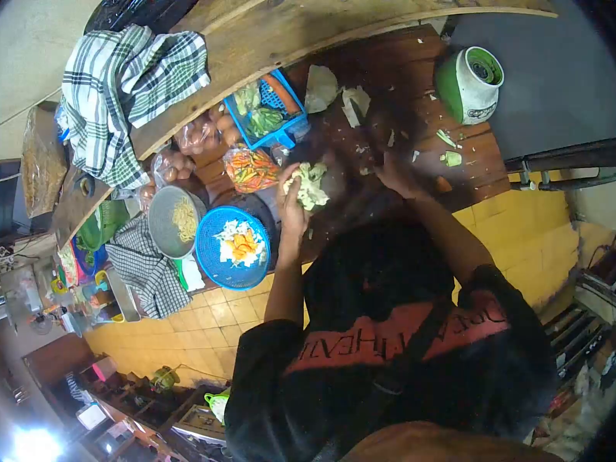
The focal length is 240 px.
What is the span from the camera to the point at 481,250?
1.127 feet

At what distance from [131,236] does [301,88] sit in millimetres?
778

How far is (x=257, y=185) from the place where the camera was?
62.9 centimetres

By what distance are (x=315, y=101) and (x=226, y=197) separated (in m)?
0.390

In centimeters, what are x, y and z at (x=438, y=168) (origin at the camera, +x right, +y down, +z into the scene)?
(35.6, -16.7, 55.8)

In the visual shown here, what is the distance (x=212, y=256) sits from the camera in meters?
0.664

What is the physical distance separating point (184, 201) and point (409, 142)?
0.708m

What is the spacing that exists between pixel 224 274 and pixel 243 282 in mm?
64

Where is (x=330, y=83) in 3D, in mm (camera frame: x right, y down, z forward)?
(64, -384, 532)

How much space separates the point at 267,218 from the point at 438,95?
2.055ft

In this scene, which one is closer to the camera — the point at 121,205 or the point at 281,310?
the point at 281,310

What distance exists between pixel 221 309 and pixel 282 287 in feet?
4.645

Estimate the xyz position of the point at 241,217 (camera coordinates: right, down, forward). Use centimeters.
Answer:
(-19.3, -4.0, 66.9)

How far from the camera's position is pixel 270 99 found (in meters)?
0.633

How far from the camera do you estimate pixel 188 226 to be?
721 mm

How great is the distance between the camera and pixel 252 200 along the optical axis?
693mm

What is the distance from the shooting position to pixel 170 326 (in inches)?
72.46

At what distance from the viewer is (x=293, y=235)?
0.468 m

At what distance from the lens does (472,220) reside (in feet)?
3.960
